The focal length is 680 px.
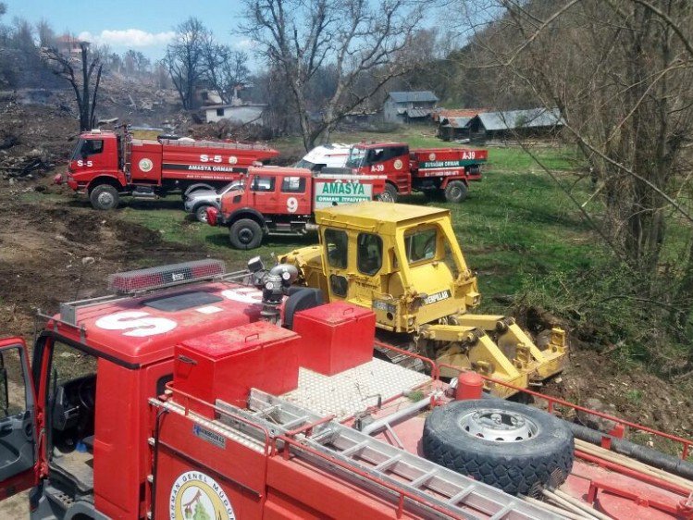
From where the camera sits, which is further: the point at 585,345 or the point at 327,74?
the point at 327,74

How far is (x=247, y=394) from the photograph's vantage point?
4243 mm

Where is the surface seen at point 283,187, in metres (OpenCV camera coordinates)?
(-1.77, -2.05, 19.13)

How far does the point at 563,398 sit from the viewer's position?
9344 mm

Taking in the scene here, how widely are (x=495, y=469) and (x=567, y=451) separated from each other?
1.48 ft

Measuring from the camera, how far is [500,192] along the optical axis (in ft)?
92.7

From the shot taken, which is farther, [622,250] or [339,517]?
[622,250]

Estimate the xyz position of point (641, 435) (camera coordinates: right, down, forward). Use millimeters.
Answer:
(3738, 2220, 8511)

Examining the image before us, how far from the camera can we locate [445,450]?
3544mm

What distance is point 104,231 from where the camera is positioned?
19711mm

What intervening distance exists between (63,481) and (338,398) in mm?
2111

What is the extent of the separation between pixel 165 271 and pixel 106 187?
62.9ft

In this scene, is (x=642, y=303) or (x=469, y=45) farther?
(x=469, y=45)

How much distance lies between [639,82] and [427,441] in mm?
8232

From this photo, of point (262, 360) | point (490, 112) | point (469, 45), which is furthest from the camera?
point (490, 112)

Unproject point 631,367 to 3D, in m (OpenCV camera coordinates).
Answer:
(4.34, 1.64, 10.23)

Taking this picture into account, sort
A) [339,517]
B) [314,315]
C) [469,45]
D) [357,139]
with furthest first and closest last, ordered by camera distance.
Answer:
[357,139], [469,45], [314,315], [339,517]

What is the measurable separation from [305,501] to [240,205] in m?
15.7

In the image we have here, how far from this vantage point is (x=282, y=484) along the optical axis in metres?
3.61

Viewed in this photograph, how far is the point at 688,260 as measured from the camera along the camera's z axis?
36.2 feet

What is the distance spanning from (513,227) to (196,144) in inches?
443

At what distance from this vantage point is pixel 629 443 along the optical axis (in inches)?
169

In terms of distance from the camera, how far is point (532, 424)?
3.77 meters
